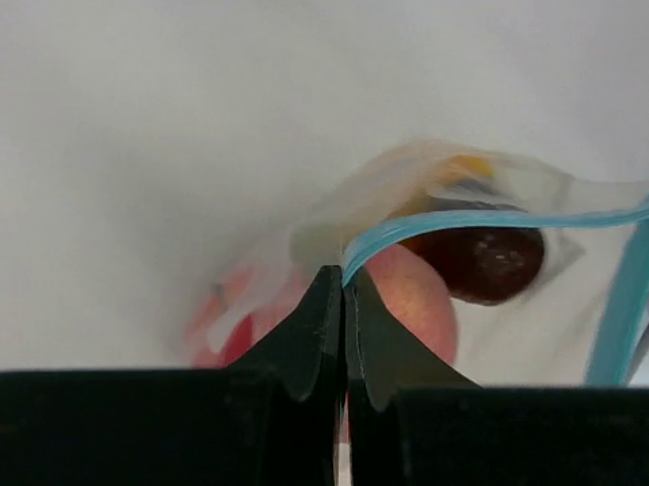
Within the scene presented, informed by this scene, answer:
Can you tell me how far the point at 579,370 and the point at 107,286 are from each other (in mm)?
318

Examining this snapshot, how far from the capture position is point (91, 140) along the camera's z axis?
1.067 feet

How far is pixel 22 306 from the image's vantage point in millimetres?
305

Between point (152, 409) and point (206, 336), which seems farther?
point (206, 336)

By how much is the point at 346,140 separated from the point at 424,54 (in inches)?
3.70

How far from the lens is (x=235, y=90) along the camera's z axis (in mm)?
348

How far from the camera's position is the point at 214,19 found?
1.158ft

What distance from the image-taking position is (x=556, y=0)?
0.416 meters

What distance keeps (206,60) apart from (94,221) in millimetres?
127

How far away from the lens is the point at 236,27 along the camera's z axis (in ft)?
1.166

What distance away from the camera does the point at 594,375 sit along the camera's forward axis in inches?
14.67

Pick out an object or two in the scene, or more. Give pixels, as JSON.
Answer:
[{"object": "zip strip", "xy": [469, 218]}]

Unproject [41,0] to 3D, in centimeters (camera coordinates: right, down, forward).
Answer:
(-18.1, -15.5, 33.2)

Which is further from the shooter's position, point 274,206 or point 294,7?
point 294,7

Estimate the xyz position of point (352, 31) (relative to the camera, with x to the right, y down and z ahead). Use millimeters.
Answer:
(21, -153, 373)

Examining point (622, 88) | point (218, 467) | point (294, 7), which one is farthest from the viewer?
point (622, 88)

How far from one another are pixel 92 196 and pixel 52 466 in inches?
12.45

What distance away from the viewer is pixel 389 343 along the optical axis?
3.61 inches
